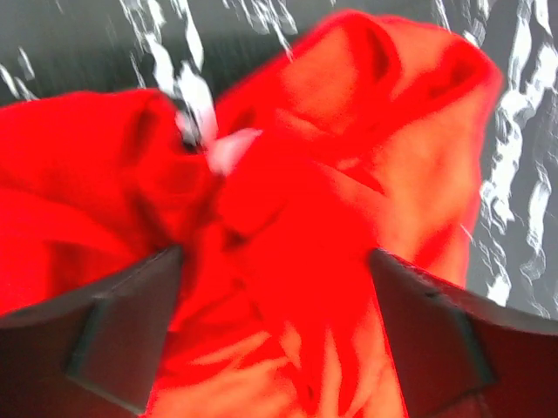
- Is the red cloth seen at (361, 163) less than 5 inches away from the gripper tips or not? (Y/N)
- Y
